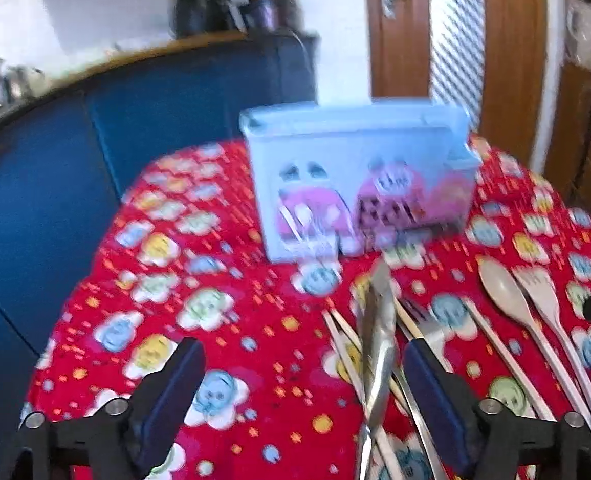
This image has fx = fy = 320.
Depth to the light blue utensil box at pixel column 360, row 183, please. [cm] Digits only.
21.9

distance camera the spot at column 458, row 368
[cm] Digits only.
15.6

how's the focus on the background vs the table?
background is blurry, table is fairly sharp

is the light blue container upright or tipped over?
upright

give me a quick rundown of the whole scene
A table with a red floral cloth has a light blue container at the back and a spread of spoons and other slim utensils toward the front right. Dark gripper fingers come in from both bottom corners. Behind the table there's a dark blue counter on the left and brown wooden panels or doors on the right.

